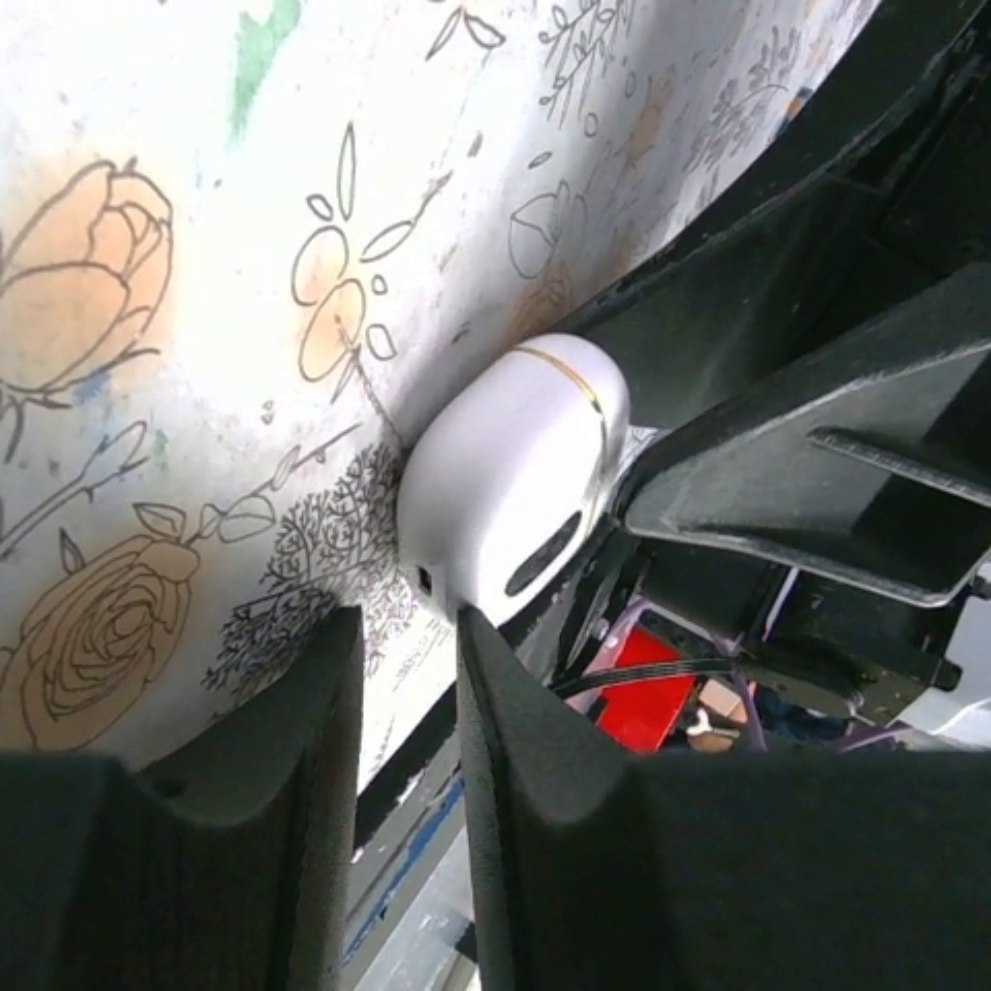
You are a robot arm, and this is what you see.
gap between jaw tips and the white charging case at (x=515, y=459)?

0.036 metres

